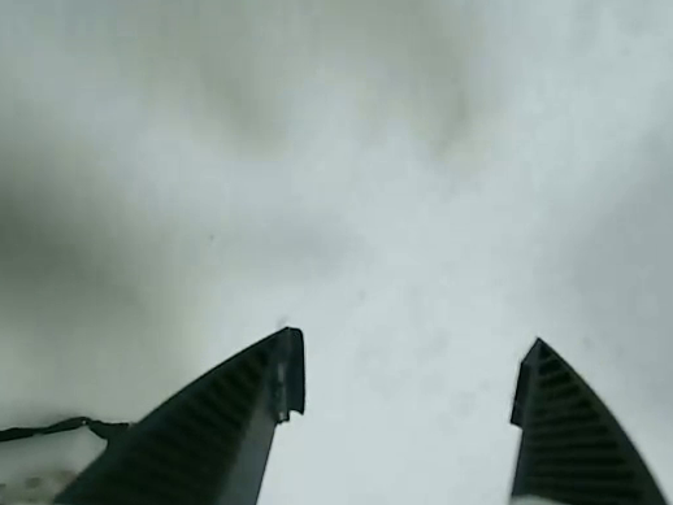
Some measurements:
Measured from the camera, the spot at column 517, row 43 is 14.5 cm away.
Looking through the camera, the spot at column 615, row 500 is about 8.2 cm away.
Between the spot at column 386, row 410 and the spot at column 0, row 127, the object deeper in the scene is the spot at column 386, row 410.
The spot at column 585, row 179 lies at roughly 15.7 cm from the camera.
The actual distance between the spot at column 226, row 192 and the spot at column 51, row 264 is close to 5.5 cm.
